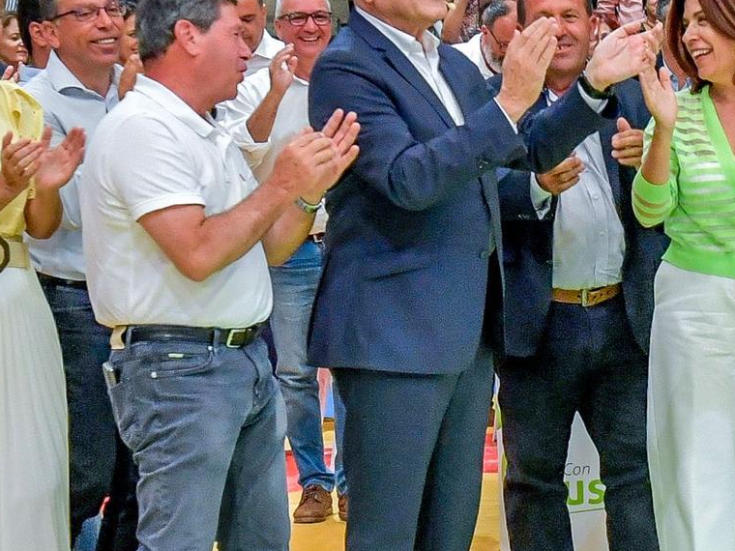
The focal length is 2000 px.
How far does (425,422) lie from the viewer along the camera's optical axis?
447 cm

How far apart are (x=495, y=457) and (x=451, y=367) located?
411cm

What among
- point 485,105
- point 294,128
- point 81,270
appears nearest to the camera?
point 485,105

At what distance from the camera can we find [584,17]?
5.03 metres

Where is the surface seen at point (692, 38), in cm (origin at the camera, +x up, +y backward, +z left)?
(59, -496, -81)

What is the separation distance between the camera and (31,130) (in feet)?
16.4

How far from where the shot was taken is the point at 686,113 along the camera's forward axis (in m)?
5.01

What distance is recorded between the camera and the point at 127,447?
4.57 meters

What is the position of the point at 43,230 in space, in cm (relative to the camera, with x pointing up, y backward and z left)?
(11, -494, 79)

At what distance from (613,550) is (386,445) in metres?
1.42

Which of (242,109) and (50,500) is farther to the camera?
(242,109)

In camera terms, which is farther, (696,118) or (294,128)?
(294,128)

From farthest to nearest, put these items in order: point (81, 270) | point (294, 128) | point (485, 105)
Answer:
point (294, 128) > point (81, 270) > point (485, 105)

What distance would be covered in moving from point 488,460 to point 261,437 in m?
4.07

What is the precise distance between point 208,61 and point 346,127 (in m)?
0.35

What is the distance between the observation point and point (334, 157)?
4149 millimetres

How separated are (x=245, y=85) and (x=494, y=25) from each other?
2.77 feet

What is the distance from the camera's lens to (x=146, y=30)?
435cm

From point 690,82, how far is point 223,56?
1.42 meters

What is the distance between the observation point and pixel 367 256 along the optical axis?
175 inches

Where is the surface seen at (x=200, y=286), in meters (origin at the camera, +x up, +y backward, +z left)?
(-0.02, -4.23, 0.35)

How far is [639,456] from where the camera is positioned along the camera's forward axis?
17.9 ft

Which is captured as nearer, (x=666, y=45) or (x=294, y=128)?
(x=666, y=45)
